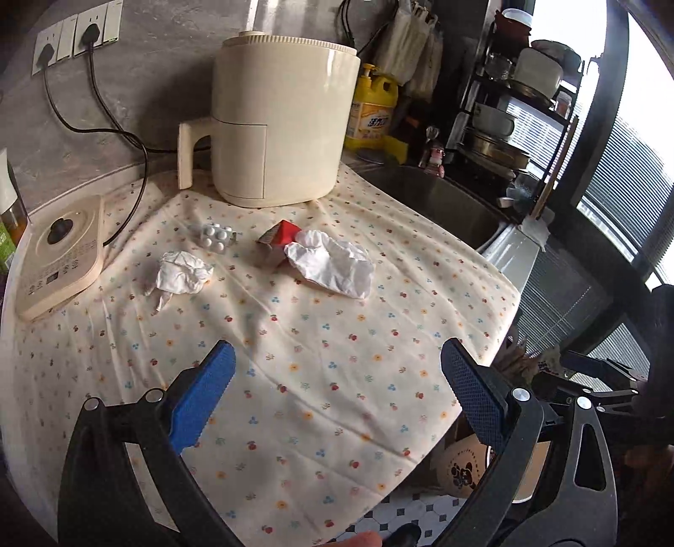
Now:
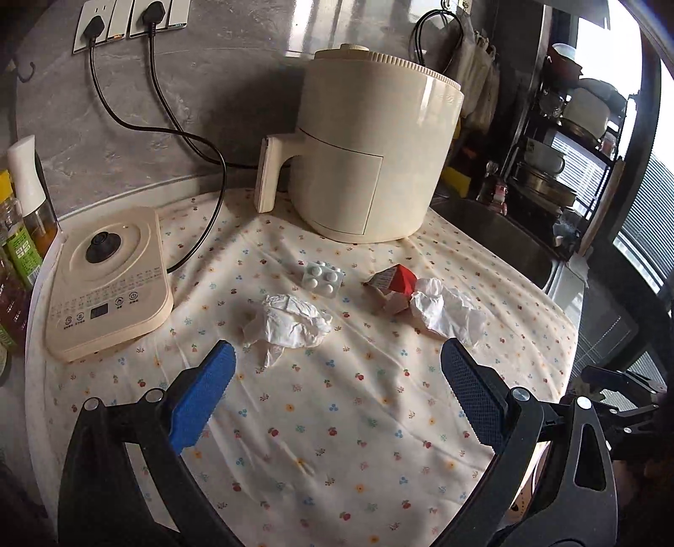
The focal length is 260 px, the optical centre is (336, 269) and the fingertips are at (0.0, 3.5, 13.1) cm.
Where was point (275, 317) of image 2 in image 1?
[165, 268]
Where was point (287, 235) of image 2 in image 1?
[199, 206]
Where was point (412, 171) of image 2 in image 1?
[313, 137]
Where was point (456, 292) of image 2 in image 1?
[345, 244]
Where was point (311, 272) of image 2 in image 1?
[206, 232]
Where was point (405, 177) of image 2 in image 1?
[306, 144]
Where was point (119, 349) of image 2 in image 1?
[64, 304]
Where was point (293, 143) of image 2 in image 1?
[203, 126]
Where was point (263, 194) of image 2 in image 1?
[181, 173]
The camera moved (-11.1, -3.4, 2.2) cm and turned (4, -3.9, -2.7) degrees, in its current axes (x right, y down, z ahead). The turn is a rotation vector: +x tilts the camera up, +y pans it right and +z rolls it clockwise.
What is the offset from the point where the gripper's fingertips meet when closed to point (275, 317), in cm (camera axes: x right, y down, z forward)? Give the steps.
In image 1: (165, 268)
Lens distortion: too large to triangulate
Estimated depth ≈ 21.9 cm
Right of the camera ≈ -5.3 cm
Down from the camera ≈ 4.2 cm
Offset = (right, down, depth) - fingertips = (-5.3, 4.2, 21.9) - (0.0, 3.5, 13.1) = (-5.3, 0.7, 8.8) cm
Would the fingertips close on that exact spot? no
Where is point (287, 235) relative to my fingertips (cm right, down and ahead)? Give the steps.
In image 1: (199, 206)
Lens distortion: too large to triangulate
Estimated depth ≈ 33.5 cm
Right of the camera ≈ -6.5 cm
Down from the camera ≈ -4.4 cm
Offset = (right, down, depth) - fingertips = (-6.5, -4.4, 33.5) - (0.0, 3.5, 13.1) = (-6.5, -7.9, 20.4) cm
Would the fingertips close on that exact spot? no
